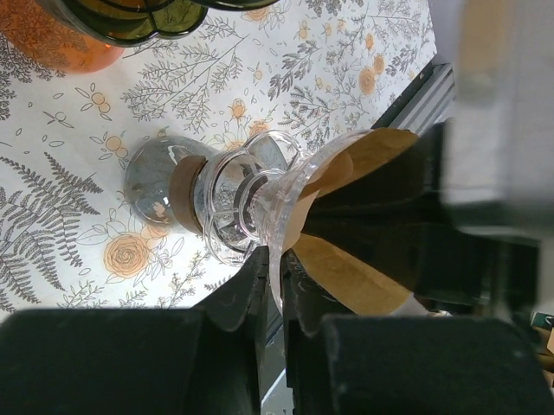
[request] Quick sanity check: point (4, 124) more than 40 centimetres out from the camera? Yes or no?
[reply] No
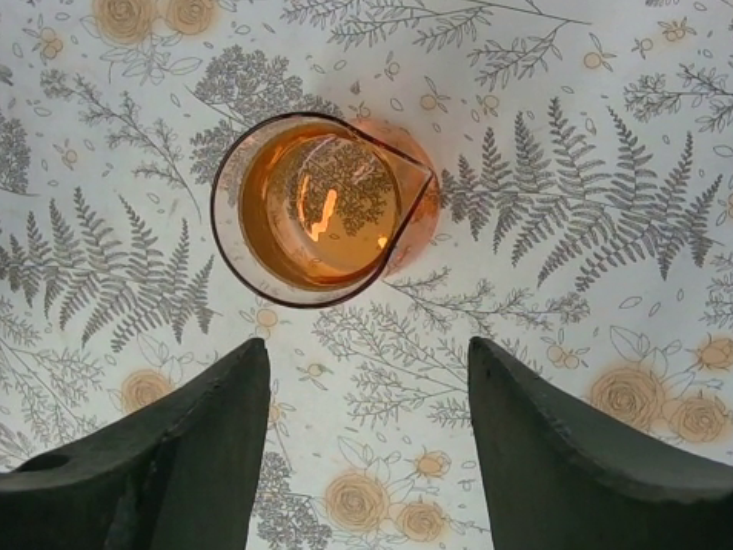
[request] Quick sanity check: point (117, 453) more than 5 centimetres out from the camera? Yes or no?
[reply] Yes
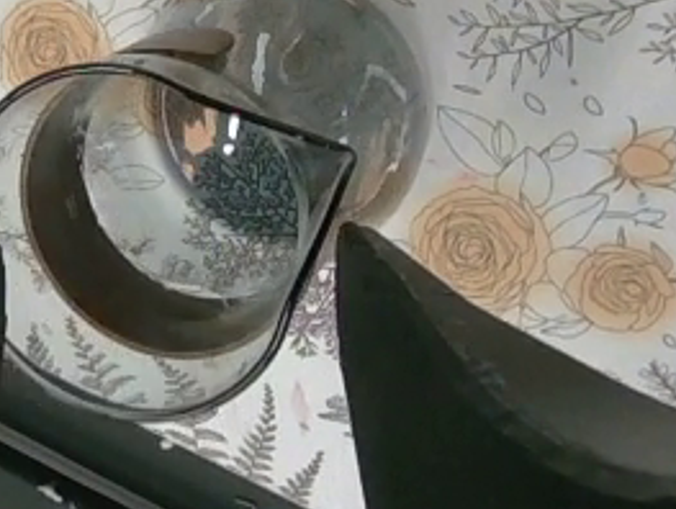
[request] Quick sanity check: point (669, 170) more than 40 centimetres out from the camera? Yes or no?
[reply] No
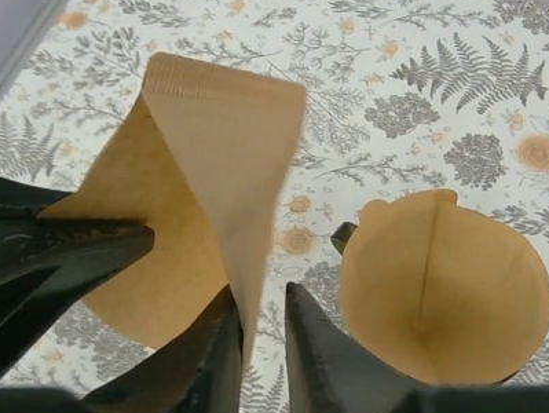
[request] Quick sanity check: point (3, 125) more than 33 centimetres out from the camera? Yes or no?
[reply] Yes
